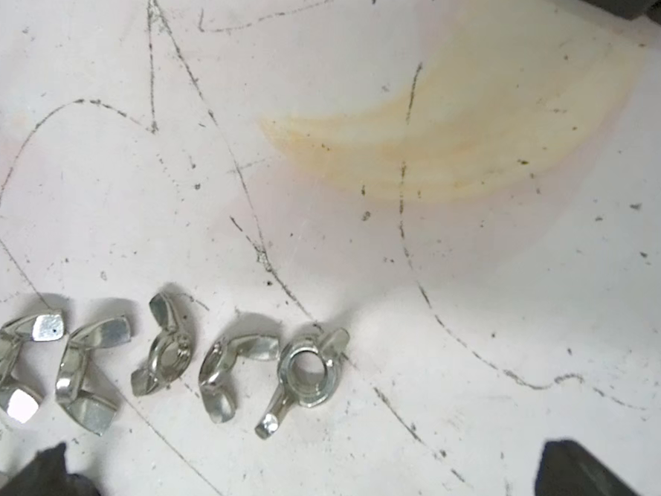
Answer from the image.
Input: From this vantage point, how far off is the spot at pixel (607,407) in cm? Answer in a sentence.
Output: From the viewpoint of this photo, the spot at pixel (607,407) is 16.2 cm away.
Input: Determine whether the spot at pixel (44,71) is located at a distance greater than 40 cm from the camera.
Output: No
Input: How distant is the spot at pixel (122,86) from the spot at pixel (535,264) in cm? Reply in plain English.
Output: Straight-line distance, the spot at pixel (535,264) to the spot at pixel (122,86): 15.6 cm.
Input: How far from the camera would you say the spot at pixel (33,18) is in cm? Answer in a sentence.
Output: By my estimate, the spot at pixel (33,18) is 18.3 cm from the camera.
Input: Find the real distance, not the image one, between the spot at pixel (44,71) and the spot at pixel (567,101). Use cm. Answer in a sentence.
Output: The distance from the spot at pixel (44,71) to the spot at pixel (567,101) is 18.9 cm.
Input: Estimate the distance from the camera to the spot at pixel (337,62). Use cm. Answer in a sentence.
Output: Looking through the camera, the spot at pixel (337,62) is about 16.8 cm away.
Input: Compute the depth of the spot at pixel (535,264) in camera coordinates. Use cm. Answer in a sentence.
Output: The distance between the camera and the spot at pixel (535,264) comes out to 16.3 cm.
